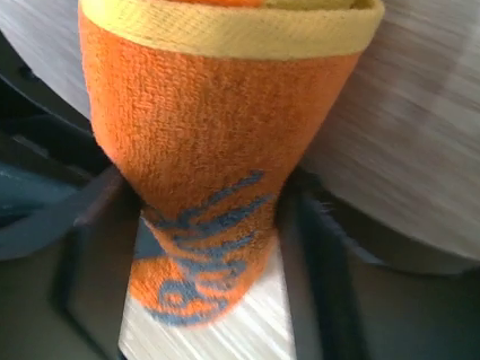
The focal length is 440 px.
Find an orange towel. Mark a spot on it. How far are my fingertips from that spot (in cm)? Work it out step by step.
Where the fingertips would meet: at (206, 171), depth ≈ 14.9 cm
Orange towel: at (221, 45), depth ≈ 8.5 cm
Forward = object depth - fingertip depth = 8.5 - 14.9 = -6.4 cm
Right of the fingertips ≈ 0.4 cm
Down from the fingertips ≈ -3.2 cm
Straight-line distance = sqrt(forward^2 + right^2 + down^2) = sqrt((-6.4)^2 + 0.4^2 + (-3.2)^2) = 7.2 cm
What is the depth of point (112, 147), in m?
0.115
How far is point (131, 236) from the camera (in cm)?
12.4
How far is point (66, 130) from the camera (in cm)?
16.6
